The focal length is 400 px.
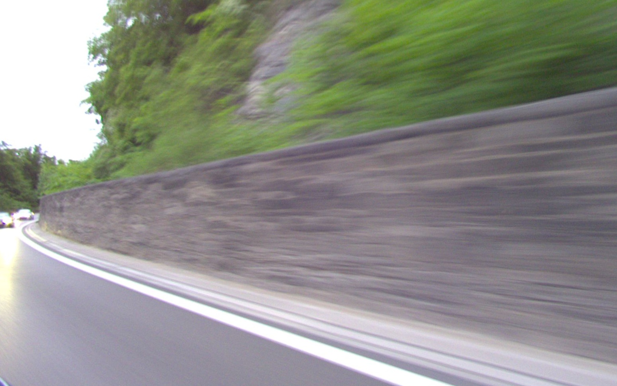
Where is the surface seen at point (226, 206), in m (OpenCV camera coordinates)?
(-1.71, 0.28, 8.44)

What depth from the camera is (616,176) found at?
3507mm

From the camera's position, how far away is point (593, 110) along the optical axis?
371cm

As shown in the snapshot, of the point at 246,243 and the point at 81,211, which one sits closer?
the point at 246,243

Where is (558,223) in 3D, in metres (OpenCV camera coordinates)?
(2.52, 0.30, 3.83)

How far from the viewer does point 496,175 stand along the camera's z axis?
4.36m

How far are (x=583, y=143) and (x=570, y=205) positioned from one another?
24.0 inches

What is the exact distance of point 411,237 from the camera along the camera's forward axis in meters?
5.06

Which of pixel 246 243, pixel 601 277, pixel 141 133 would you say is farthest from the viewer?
pixel 141 133

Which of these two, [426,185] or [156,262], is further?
[156,262]

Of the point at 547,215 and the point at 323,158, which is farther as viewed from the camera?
the point at 323,158

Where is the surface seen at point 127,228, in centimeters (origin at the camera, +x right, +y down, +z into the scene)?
(-584, 113, 1313)

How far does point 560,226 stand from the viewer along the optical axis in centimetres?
385

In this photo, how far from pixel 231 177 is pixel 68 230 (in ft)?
53.7

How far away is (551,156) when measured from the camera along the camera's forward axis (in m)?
3.97

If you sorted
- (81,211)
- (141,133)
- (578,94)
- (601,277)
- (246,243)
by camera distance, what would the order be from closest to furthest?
(601,277), (578,94), (246,243), (81,211), (141,133)

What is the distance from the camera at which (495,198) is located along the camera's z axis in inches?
171

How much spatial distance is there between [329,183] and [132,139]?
29192 millimetres

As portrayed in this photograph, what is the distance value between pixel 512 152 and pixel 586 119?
746mm

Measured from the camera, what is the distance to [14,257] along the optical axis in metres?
14.7

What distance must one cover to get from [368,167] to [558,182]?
2.46m

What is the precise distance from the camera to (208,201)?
9129mm

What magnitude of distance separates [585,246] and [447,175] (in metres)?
1.65
